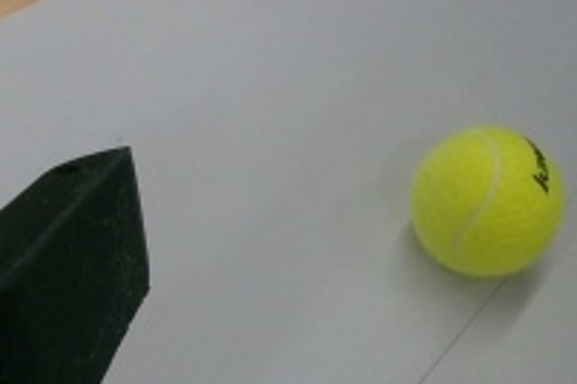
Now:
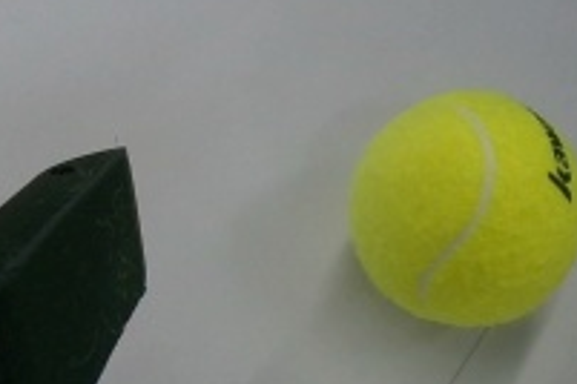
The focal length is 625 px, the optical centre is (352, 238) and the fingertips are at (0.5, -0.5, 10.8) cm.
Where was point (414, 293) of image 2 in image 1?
[450, 248]
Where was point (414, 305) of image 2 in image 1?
[450, 258]
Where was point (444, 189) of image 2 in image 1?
[468, 182]
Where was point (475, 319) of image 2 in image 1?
[488, 268]
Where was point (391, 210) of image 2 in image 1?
[437, 194]
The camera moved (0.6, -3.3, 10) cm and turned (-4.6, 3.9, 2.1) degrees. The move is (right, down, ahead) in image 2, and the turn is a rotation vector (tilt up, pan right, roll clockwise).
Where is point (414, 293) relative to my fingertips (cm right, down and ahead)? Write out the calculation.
Same point in image 1: (450, 248)
Lens distortion: small
Corrected for the turn = (450, 248) rotated by (4.6, -3.9, -2.1) degrees = (406, 195)
Parallax in y = 195 − 293 = -98 px
Pixels from centre = 195 − 238 = -43 px
Depth = (focal length × move down − pixels from centre × move ahead) / parallax = (625 × (-3.3) − (-43) × 10) / (-98) = (-2062.5 − (-430)) / (-98) = -1632.5 / (-98) = 16.7 cm
Right of the camera = (x − centre x) × depth / focal length = (414 − 352) × 16.7 / 625 = 1.7 cm
Down from the camera = (y − centre y) × depth / focal length = (293 − 238) × 16.7 / 625 = 1.5 cm
Offset = (right, down, depth) − fingertips = (1.7, 1.5, 16.7) − (0.5, -0.5, 10.8) = (1.2, 2.0, 5.9) cm
Between the fingers? no
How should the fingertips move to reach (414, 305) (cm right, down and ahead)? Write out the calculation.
Same point in image 1: (450, 258)
Lens distortion: small
Corrected for the turn = (450, 258) rotated by (4.6, -3.9, -2.1) degrees = (407, 205)
Parallax in y = 205 − 305 = -100 px
Pixels from centre = 205 − 238 = -33 px
Depth = (focal length × move down − pixels from centre × move ahead) / parallax = (625 × (-3.3) − (-33) × 10) / (-100) = (-2062.5 − (-330)) / (-100) = -1732.5 / (-100) = 17.3 cm
Right of the camera = (x − centre x) × depth / focal length = (414 − 352) × 17.3 / 625 = 1.7 cm
Down from the camera = (y − centre y) × depth / focal length = (305 − 238) × 17.3 / 625 = 1.9 cm
Offset = (right, down, depth) − fingertips = (1.7, 1.9, 17.3) − (0.5, -0.5, 10.8) = (1.2, 2.4, 6.5) cm
Between the fingers? no
